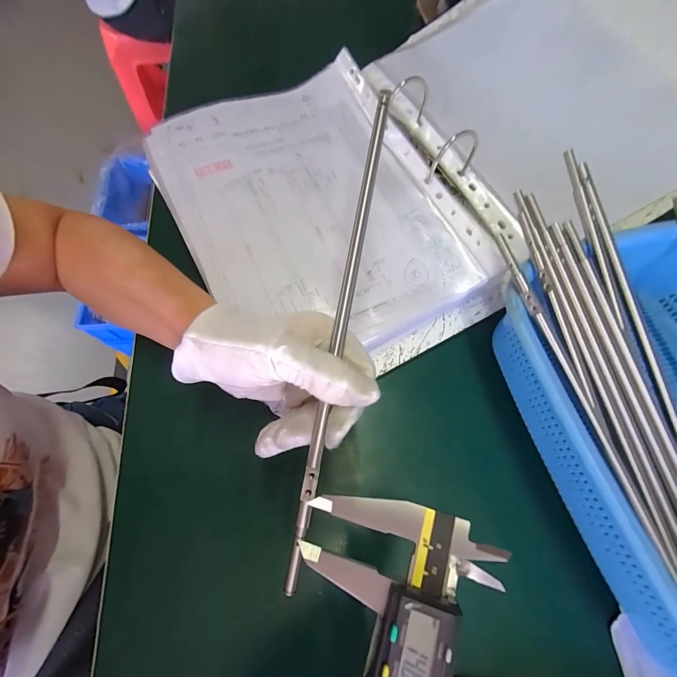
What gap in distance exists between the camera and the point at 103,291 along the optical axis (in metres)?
0.24

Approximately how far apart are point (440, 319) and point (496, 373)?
6.7 centimetres

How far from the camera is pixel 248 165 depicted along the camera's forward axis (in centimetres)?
31.8

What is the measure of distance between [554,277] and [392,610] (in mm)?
218

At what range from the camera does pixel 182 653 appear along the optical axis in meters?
0.27

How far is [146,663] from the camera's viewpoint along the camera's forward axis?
0.26 metres

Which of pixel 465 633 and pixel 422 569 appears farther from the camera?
pixel 465 633

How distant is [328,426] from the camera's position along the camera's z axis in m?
0.16

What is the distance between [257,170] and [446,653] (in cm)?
36.8

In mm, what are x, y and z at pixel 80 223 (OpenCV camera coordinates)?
(-201, -90, 250)

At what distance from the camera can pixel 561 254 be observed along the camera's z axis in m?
0.22

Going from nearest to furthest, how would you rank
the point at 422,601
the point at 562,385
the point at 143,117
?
the point at 422,601, the point at 562,385, the point at 143,117

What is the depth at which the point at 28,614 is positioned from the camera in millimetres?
232

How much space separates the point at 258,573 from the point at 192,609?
61 mm

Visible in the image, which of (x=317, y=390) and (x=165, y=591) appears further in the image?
(x=165, y=591)

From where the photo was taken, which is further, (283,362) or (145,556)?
(145,556)

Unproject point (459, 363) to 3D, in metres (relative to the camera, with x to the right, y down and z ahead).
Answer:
(0.106, 0.022, 0.282)

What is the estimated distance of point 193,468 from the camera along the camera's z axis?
1.103 ft

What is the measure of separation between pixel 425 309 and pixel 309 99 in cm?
27.1

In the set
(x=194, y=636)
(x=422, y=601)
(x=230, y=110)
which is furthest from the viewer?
(x=230, y=110)

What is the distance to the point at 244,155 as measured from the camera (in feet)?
1.06

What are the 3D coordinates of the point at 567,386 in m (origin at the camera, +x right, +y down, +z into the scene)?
(0.143, 0.030, 0.201)

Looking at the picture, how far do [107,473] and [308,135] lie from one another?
0.40 metres
